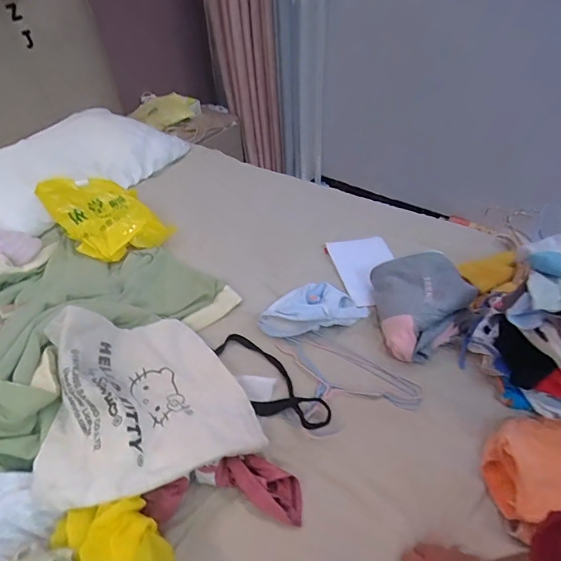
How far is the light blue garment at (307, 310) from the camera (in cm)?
82.0
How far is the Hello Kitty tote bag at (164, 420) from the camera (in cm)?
65.8
